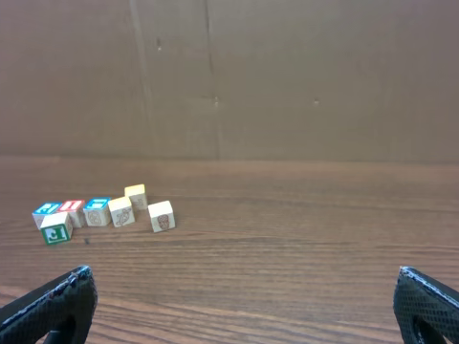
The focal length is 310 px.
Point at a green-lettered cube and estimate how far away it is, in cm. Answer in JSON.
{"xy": [57, 228], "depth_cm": 41.6}
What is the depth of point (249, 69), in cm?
57.2
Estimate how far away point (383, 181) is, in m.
0.531
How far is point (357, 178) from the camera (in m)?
0.547
